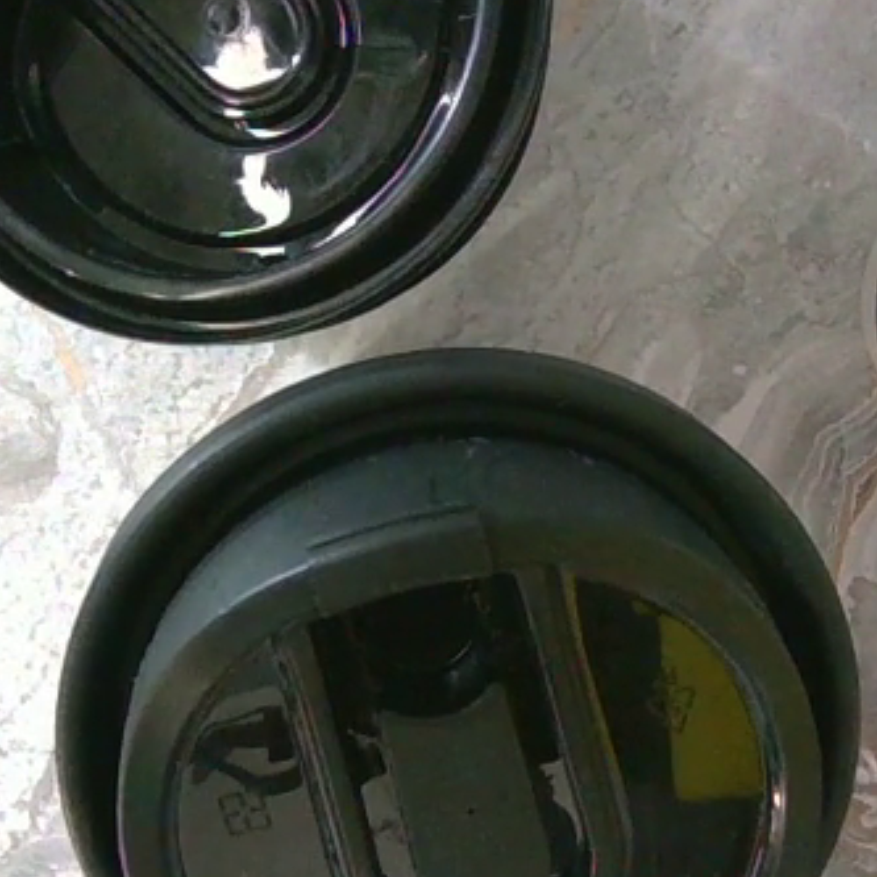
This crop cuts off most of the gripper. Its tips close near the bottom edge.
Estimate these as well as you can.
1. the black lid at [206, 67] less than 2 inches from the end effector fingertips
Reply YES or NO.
NO
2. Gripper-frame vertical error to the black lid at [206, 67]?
up 2.3 inches
